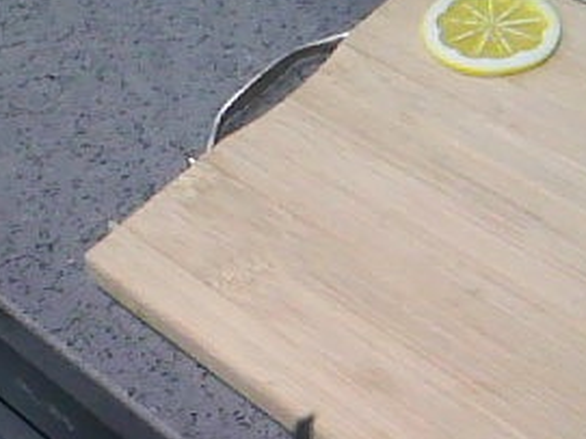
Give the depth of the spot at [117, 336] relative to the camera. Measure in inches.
15.5
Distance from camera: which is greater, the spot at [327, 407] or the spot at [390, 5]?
spot at [390, 5]
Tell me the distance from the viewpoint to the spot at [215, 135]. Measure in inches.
18.0
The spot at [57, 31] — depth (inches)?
20.1
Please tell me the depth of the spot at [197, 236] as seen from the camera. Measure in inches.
15.9
